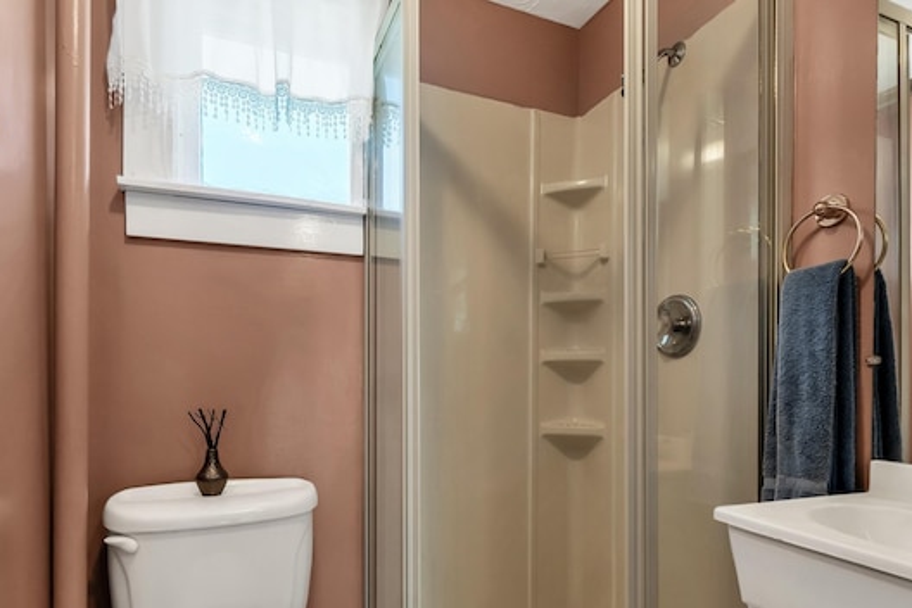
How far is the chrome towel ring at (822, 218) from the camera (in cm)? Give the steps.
Endpoints: (784, 238), (865, 237)
Real span: about 14.9 cm
Span in the image = sqrt((865 - 784)^2 + (238 - 237)^2) = 81 px
Focal length: about 510 px
Depth = focal length * real span / span in the image = 510 * 14.9 / 81 = 93.8 cm
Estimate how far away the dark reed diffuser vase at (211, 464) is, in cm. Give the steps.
Endpoints: (207, 409), (209, 497)
Real span: about 23.4 cm
Span in the image = sqrt((209 - 207)^2 + (497 - 409)^2) = 88 px
Depth = focal length * real span / span in the image = 510 * 23.4 / 88 = 135.6 cm
